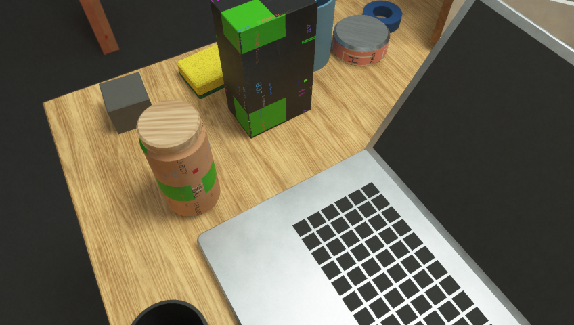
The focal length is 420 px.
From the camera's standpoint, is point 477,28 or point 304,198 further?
point 304,198

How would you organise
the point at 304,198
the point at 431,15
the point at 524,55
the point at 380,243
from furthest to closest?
the point at 431,15
the point at 304,198
the point at 380,243
the point at 524,55

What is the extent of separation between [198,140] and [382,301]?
242 millimetres

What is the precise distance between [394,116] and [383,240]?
143 millimetres

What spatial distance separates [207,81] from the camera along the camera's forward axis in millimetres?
586

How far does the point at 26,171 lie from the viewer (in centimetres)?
152.2

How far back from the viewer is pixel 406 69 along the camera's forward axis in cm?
63.5

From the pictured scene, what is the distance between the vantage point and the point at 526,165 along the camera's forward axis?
1.282 ft

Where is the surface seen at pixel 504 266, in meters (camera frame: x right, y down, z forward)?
(0.215, 0.102, 0.417)

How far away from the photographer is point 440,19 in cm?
60.8

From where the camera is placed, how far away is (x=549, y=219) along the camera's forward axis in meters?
0.381

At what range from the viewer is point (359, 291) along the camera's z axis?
0.431 meters

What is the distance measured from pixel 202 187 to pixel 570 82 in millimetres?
355

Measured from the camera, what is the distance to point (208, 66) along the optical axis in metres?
0.603

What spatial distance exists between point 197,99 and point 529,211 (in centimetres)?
43.1

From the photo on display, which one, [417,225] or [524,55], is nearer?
[524,55]

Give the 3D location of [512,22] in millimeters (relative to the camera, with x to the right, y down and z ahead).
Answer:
(205, -128, 385)
